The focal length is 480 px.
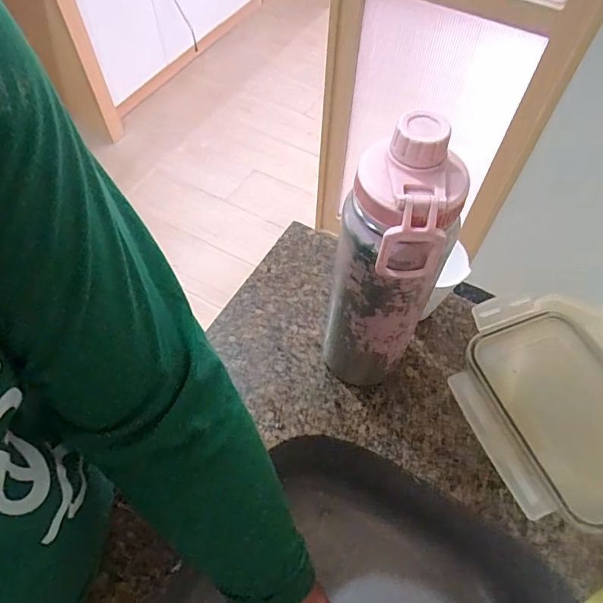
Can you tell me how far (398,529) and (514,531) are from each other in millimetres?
185

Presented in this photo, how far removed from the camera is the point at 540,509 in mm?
355

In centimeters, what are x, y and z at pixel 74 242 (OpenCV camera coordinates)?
(-10.4, -2.7, 21.7)

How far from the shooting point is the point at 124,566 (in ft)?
1.268

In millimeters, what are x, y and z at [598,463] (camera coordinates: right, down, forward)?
(234, 127, 374)

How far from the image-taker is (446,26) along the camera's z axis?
1331mm

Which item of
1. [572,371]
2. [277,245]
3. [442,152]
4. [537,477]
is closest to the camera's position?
[442,152]

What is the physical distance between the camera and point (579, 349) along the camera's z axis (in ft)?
1.421

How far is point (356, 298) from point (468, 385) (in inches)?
5.33

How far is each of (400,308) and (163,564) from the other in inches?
11.12

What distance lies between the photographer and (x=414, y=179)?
10.81 inches

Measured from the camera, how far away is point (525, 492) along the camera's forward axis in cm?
36.4

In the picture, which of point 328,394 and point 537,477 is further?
point 328,394

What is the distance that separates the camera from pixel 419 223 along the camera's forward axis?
26.6cm

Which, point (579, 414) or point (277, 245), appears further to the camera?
point (277, 245)

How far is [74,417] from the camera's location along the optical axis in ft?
0.898

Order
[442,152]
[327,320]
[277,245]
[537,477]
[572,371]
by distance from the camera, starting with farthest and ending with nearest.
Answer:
[277,245] > [327,320] > [572,371] > [537,477] > [442,152]

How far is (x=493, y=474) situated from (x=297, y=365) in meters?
0.208

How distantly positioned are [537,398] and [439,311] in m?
0.149

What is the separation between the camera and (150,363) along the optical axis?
0.268 metres

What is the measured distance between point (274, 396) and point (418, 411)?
14.1 cm

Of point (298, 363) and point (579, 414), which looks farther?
point (298, 363)

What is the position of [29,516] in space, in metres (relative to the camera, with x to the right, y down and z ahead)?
(-0.152, 0.120, 0.266)
